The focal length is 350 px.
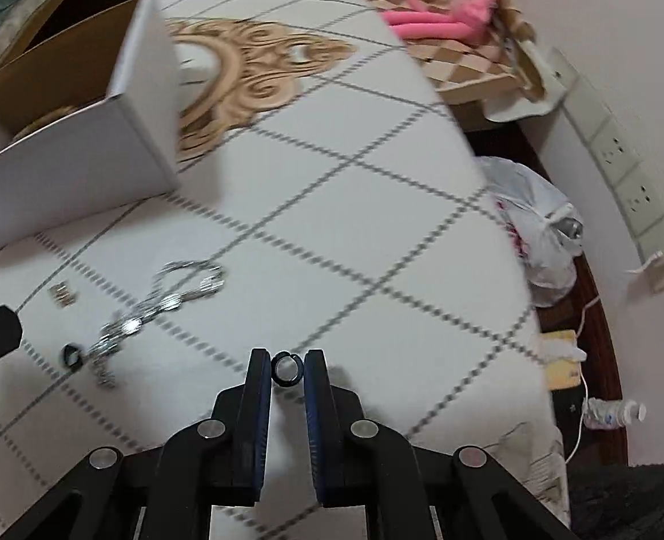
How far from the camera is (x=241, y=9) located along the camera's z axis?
9.48 inches

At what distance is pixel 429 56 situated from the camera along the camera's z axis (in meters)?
0.539

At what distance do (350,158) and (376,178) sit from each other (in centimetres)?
1.7

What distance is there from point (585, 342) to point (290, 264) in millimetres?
653

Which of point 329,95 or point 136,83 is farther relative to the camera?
point 329,95

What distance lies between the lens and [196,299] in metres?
0.148

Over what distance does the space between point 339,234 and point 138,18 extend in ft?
0.510

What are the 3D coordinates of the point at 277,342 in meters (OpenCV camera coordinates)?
(-0.022, 0.030, 0.142)

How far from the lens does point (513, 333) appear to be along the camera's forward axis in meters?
0.142

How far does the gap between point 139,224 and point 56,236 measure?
6.1 cm

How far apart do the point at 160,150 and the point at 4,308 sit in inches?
3.97

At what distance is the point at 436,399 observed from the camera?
0.436 feet

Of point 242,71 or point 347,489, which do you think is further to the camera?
point 242,71

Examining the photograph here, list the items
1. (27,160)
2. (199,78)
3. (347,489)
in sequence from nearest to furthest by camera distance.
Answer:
(347,489) < (27,160) < (199,78)

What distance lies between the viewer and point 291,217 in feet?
0.534

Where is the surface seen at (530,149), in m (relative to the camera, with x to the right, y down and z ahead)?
(0.434, -0.252, 0.640)

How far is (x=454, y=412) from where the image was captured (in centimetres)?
13.1

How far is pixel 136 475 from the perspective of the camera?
2.21 inches

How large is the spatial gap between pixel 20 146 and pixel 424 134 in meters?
0.203

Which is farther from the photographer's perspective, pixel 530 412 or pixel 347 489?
pixel 530 412

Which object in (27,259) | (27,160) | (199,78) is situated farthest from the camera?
(199,78)

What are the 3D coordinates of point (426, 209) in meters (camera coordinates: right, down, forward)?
(0.046, -0.028, 0.164)

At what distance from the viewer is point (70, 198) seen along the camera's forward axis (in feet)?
0.479
